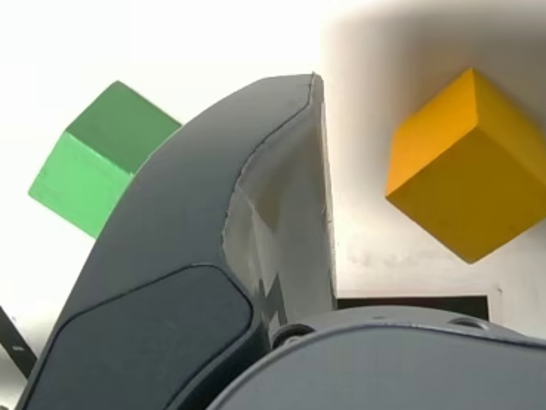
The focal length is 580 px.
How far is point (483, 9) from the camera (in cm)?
19.0
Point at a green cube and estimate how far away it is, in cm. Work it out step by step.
Position in the image: (88, 170)
Edges: (58, 213), (144, 98)
Size in the image = √((144 - 58)² + (213 - 98)²) = 144 px
Physical size ≈ 5.4 cm
Depth = focal length · physical size / size in the image = 580 · 5.4 / 144 = 21.8 cm
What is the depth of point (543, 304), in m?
0.254
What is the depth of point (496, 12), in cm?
19.0
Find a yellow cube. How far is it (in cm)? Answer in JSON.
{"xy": [472, 169], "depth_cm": 17.6}
